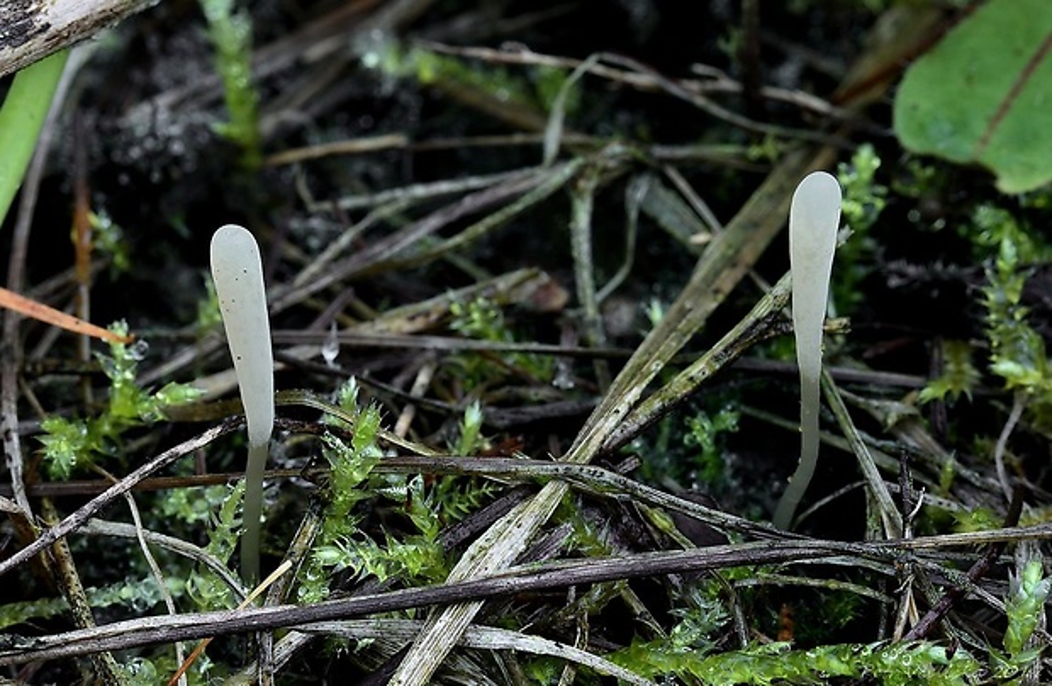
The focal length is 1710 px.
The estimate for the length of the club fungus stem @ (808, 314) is 24 mm.
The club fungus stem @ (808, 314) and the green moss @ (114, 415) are 55 mm apart.
